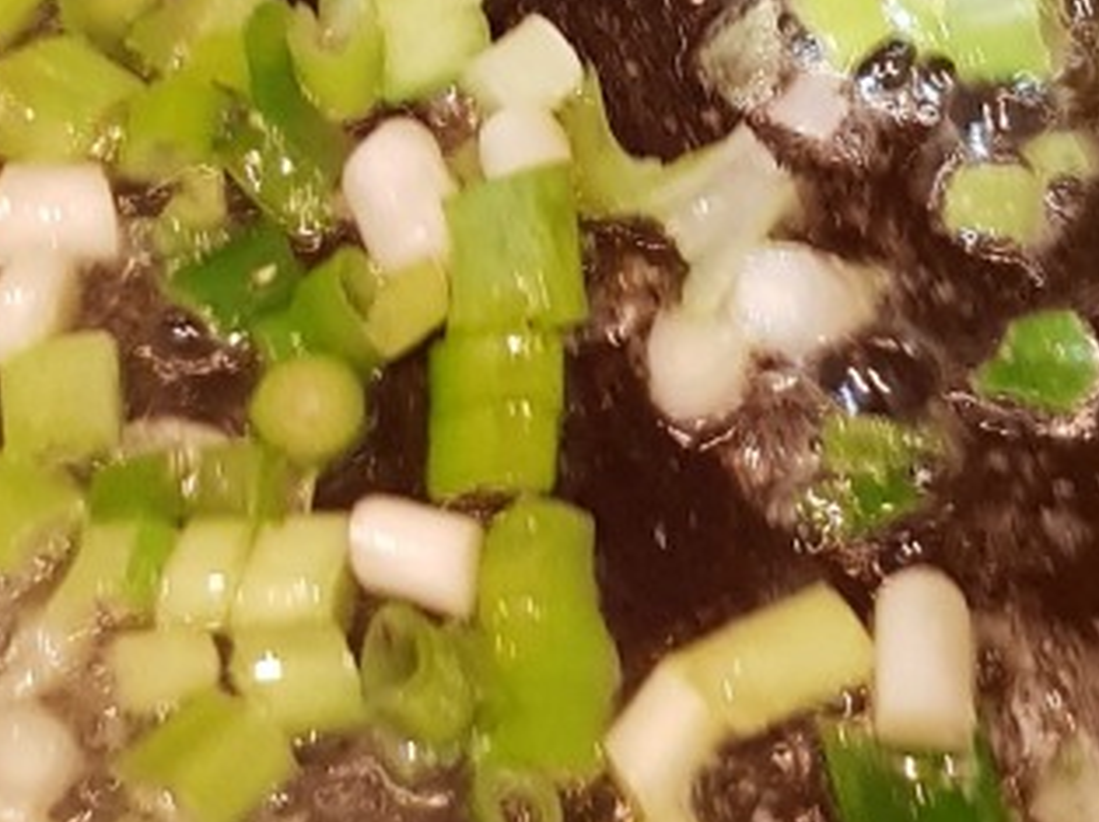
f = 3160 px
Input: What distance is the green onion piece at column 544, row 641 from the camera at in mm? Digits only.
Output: 241
